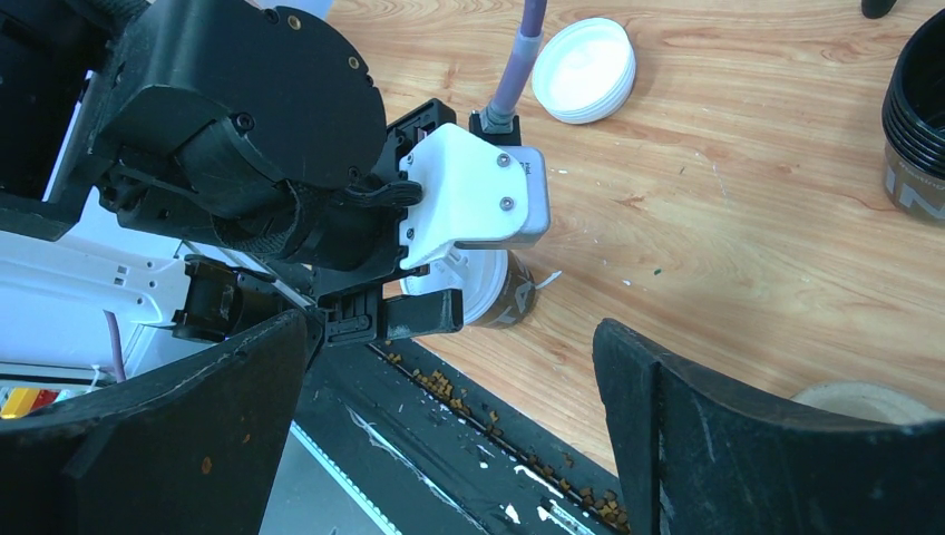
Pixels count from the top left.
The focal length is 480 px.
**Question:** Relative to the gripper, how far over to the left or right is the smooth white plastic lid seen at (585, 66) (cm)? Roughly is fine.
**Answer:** 11 cm to the right, more or less.

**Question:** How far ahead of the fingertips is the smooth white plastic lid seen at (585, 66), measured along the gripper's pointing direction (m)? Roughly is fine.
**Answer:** Approximately 0.34 m.

